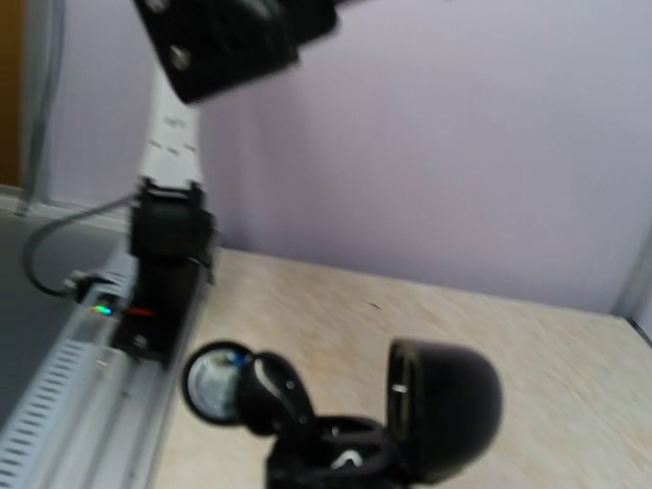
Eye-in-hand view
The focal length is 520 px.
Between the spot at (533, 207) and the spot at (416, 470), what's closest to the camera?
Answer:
the spot at (416, 470)
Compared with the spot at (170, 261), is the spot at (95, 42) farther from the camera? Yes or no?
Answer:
yes
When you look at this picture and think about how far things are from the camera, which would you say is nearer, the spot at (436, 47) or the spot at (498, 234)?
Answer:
the spot at (436, 47)
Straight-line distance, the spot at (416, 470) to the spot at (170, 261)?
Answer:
50.0 cm
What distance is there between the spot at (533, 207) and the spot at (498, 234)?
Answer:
7.1 cm
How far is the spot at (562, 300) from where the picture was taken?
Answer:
87.9 cm
